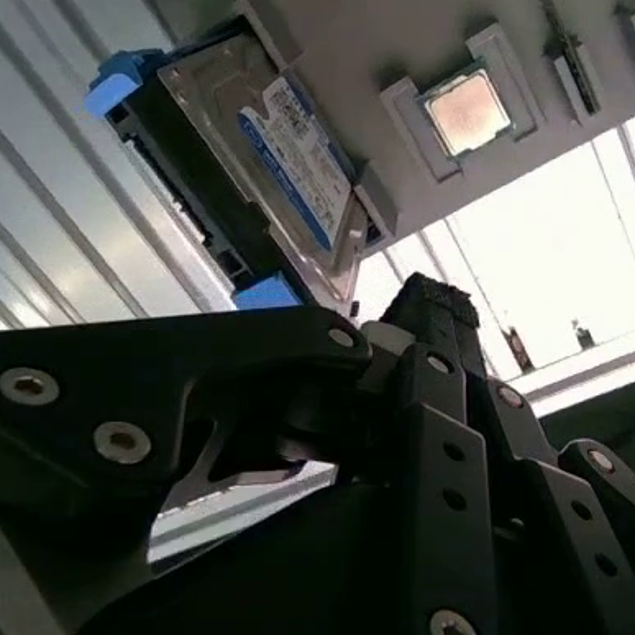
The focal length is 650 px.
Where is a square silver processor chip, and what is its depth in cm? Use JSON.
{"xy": [465, 109], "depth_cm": 31.4}
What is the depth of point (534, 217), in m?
0.36
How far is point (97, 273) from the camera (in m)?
0.39
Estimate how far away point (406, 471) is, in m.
0.09
